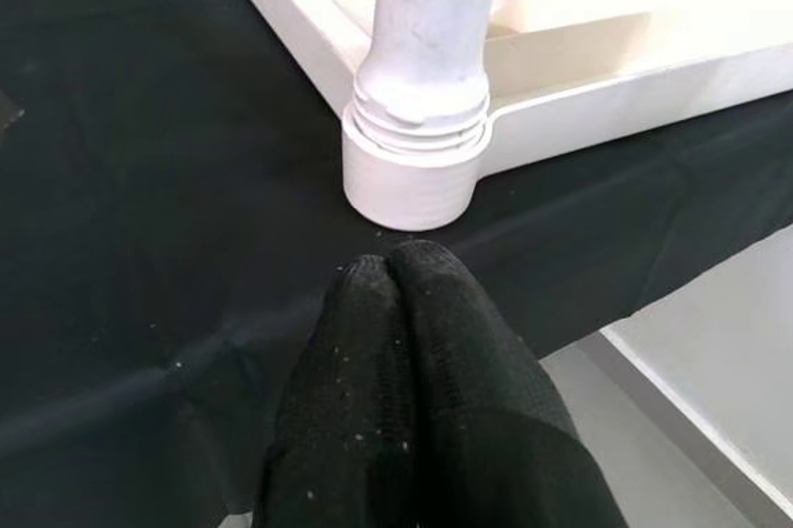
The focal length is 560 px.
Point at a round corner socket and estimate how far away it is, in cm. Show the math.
Pixel: (402, 190)
Opposite edges: (344, 163), (477, 182)
Size in pixels = sqrt((477 - 344)**2 + (182 - 163)**2) = 134 px
True size ~ 5.2 cm
Depth = focal length * true size / size in pixels = 560 * 5.2 / 134 = 21.7 cm
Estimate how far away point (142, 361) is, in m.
0.182
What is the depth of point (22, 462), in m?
0.170
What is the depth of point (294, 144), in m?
0.264
